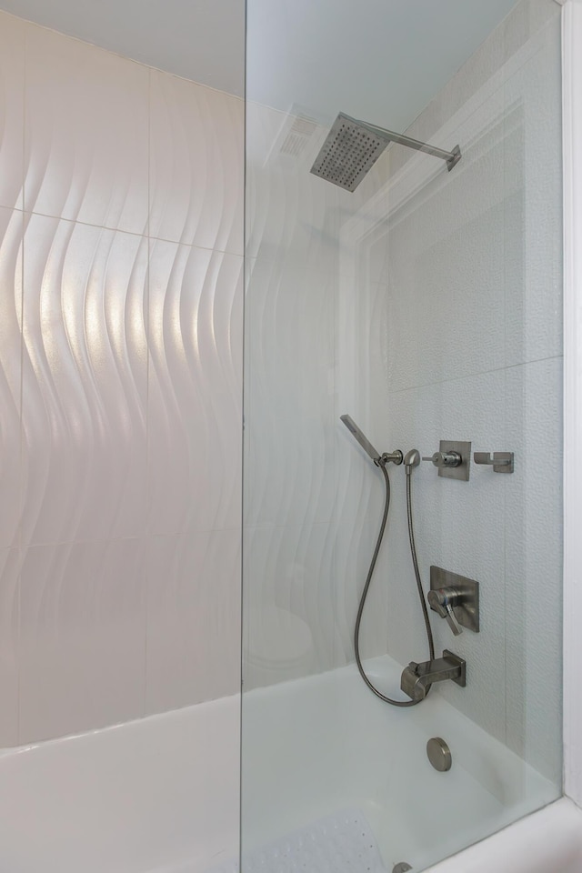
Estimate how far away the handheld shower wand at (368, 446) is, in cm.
90.8
